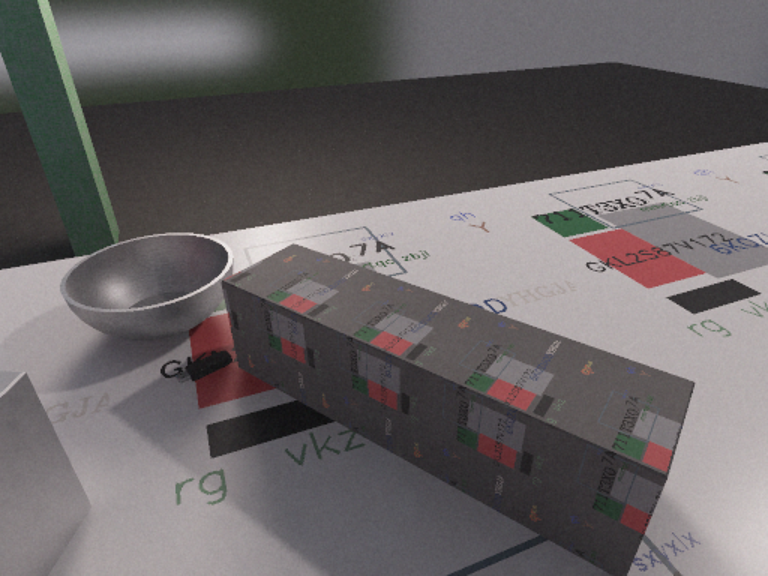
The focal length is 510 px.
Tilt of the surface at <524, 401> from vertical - 90°
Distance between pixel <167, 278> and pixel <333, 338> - 8 inches
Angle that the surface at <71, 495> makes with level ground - 90°
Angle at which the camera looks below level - 31°
